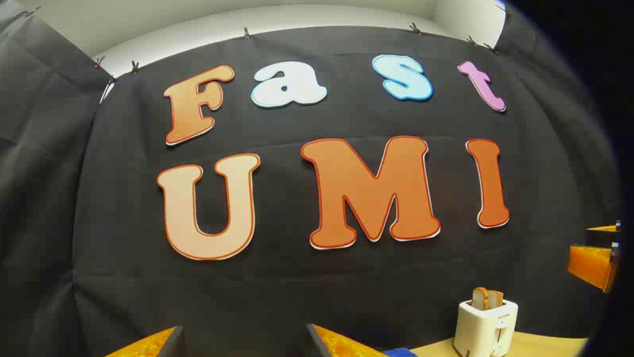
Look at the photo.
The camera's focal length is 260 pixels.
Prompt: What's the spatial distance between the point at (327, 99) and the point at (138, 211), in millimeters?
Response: About 731 millimeters.

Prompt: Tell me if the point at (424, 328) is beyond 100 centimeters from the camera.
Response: Nope.

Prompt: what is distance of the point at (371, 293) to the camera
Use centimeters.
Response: About 61.1 centimeters.

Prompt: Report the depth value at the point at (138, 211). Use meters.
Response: About 0.624 meters.

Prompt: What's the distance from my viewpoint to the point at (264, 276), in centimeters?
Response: About 61.6 centimeters.

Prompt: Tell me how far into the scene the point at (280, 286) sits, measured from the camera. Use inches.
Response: About 24.0 inches.

